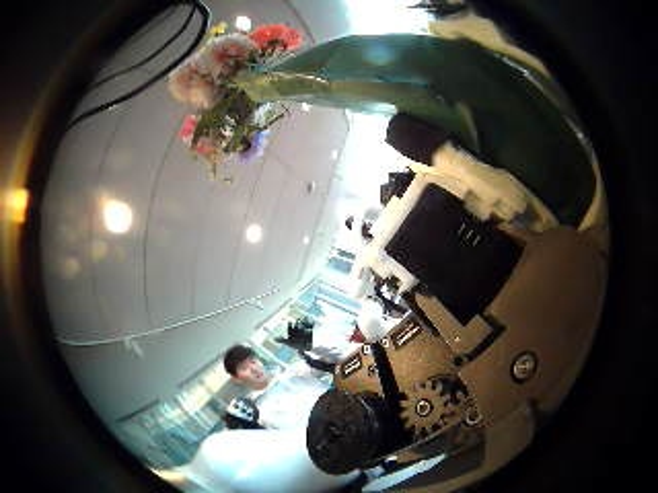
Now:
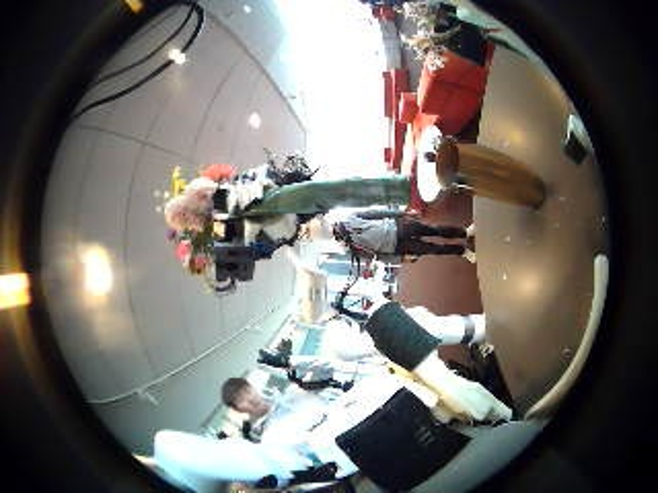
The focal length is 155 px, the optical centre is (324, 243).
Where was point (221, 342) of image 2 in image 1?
[222, 308]
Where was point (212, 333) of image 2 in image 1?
[217, 298]
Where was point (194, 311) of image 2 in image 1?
[205, 272]
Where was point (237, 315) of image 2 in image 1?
[244, 286]
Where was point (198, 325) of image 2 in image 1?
[205, 287]
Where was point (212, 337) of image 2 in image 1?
[215, 302]
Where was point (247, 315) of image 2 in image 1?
[253, 288]
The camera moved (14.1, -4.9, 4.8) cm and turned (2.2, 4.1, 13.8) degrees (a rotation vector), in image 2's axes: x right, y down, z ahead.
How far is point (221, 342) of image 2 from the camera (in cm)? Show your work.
Same point in image 1: (222, 308)
Lens distortion: too large to triangulate
Estimated depth ≈ 172.4 cm
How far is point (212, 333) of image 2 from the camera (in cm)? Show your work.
Same point in image 1: (217, 298)
Lens distortion: too large to triangulate
Estimated depth ≈ 159.9 cm
